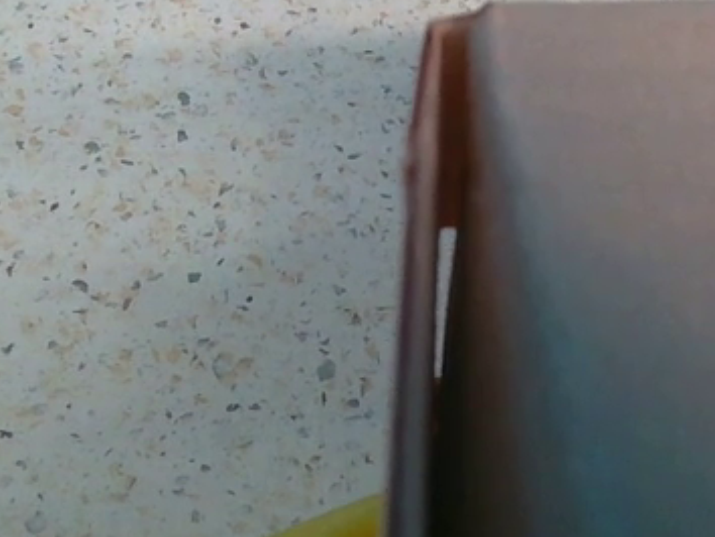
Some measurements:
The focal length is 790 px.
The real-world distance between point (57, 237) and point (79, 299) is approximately 1.8 cm.
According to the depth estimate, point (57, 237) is 19.5 cm from the camera.
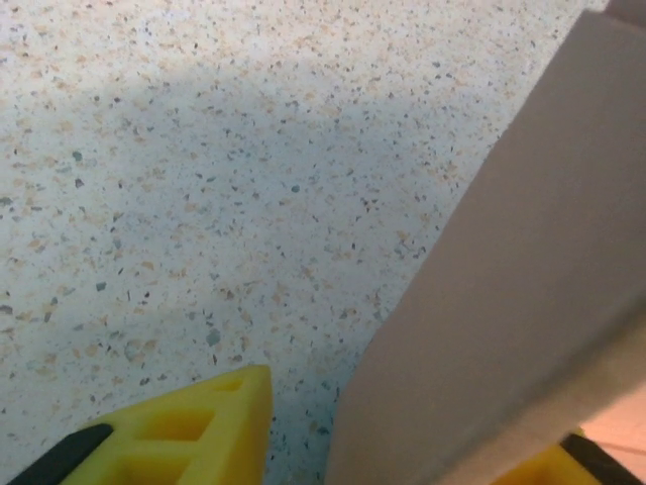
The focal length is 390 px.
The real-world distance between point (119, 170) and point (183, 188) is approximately 2.4 cm.
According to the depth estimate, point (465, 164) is 17.4 cm from the camera.
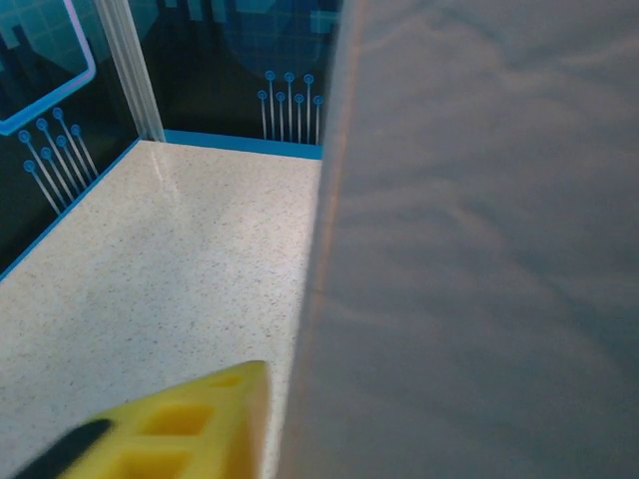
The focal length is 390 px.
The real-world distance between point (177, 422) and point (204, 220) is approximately 58.1 cm.
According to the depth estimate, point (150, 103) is 78.8 cm from the camera.
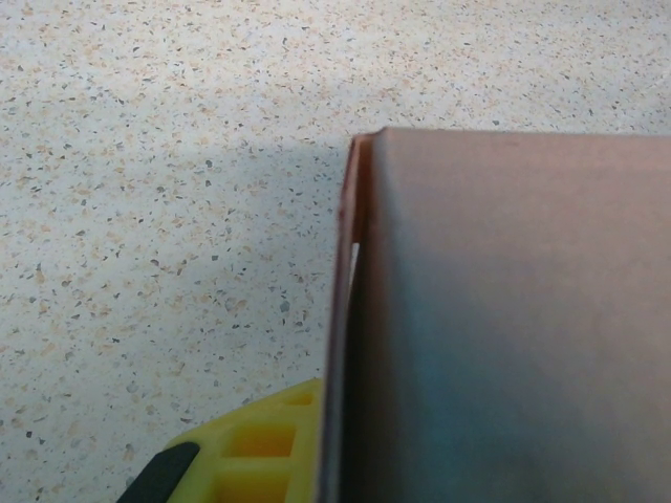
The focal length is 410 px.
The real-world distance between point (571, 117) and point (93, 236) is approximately 28.2 cm.
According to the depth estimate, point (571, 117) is 25.9 cm from the camera.
